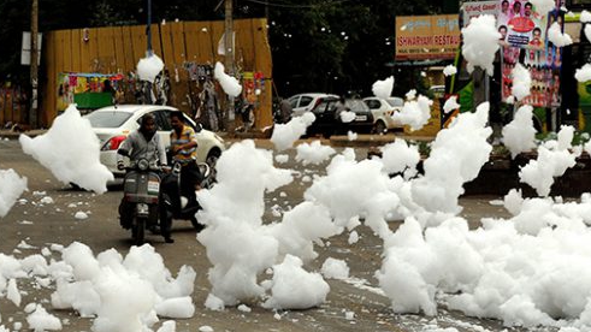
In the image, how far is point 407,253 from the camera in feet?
37.7

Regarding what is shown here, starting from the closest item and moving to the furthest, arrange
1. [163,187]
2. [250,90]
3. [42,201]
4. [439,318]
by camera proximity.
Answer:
[439,318] → [163,187] → [42,201] → [250,90]

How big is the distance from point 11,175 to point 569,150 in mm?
8730

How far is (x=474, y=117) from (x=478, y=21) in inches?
146

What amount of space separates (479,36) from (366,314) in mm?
6628

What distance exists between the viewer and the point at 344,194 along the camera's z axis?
1257 cm

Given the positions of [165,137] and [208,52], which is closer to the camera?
[165,137]

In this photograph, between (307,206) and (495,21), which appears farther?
(495,21)

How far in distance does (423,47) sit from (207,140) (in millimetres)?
27191

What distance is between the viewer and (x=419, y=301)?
11.2 meters

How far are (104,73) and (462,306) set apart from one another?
41.3 meters

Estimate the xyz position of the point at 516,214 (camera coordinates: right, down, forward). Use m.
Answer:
(2.53, 0.56, 14.95)

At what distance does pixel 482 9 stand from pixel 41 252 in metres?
8.56

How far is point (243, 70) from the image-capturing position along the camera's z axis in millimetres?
47509

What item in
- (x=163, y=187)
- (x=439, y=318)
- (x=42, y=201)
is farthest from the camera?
(x=42, y=201)

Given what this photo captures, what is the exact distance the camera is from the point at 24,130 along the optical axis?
51460 millimetres

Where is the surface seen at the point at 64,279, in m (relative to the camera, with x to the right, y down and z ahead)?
(-2.19, 1.08, 12.28)

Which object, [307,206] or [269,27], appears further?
[269,27]

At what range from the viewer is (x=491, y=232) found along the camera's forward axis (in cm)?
1217

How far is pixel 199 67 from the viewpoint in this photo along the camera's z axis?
1897 inches

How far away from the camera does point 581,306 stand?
35.0ft

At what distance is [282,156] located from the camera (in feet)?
62.0

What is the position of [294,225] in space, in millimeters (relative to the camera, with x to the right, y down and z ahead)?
(-11, 545, 11921)
